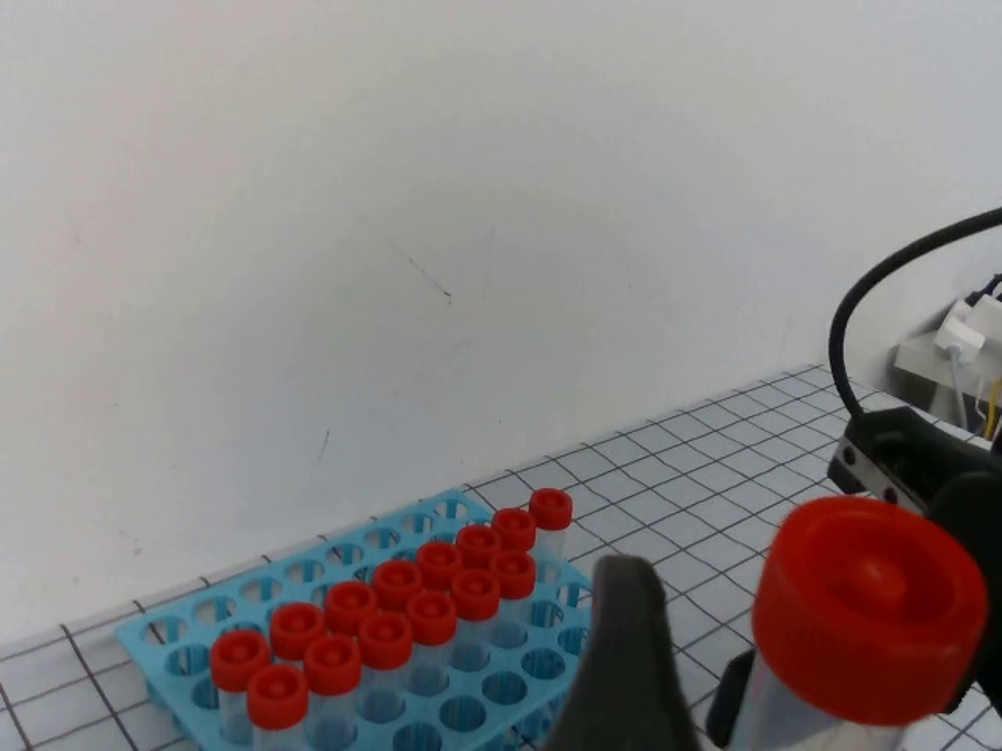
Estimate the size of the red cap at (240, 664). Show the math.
Physical size ~ 3.2 cm
Opposite edges: (240, 631), (240, 692)
Size in pixels = 692 - 631 = 61 px
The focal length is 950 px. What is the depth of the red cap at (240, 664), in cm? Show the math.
Distance = focal length * physical size / size in pixels = 950 * 3.2 / 61 = 49.8 cm
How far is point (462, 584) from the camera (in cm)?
57.1
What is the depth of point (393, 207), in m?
0.68
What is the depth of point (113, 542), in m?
0.66
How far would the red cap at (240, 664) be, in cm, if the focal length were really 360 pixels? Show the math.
Distance = focal length * physical size / size in pixels = 360 * 3.2 / 61 = 18.9 cm
